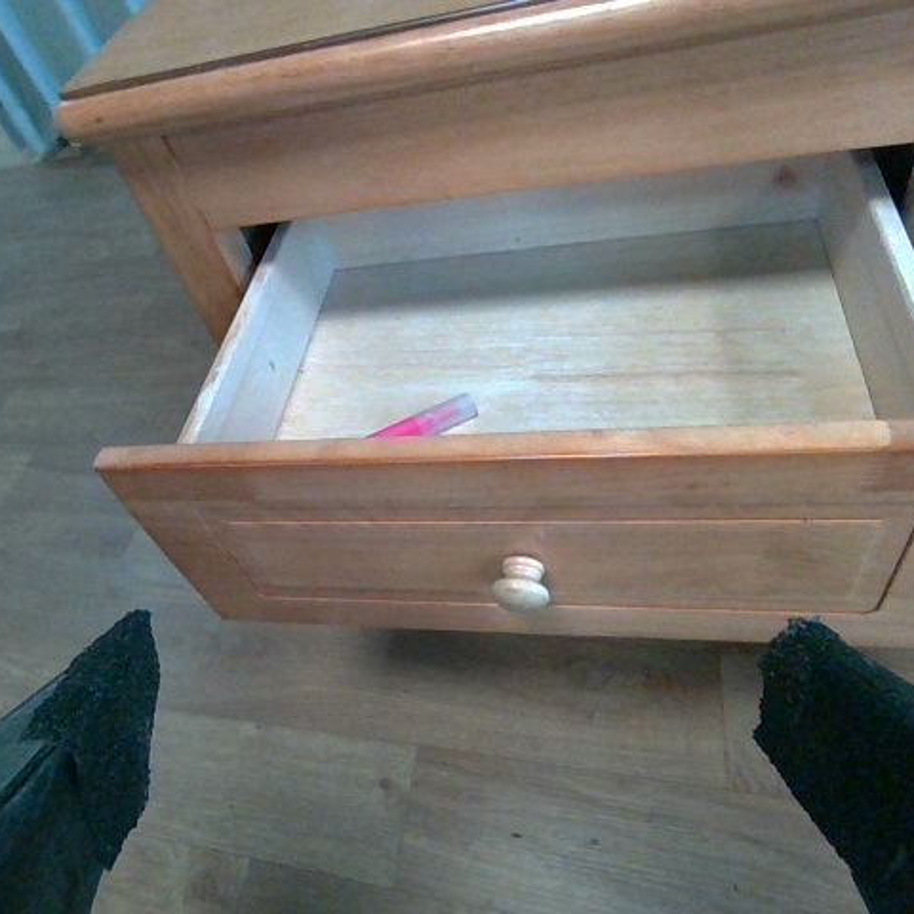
Can you confirm the drawer at <541, 450> lies to the right of the end effector? True or false?
True.
How far to the side of the end effector does the round knob at <522, 583> lie? Answer in a sentence.
I'd say 5 cm right.
how far in front of the tool tip is the round knob at <522, 583>, along the approach
Tell me briefly.
Around 17 cm forward.
What forward advance puts the fingertips level with the drawer at <541, 450>? Tell me briefly.
Estimated 16 cm.
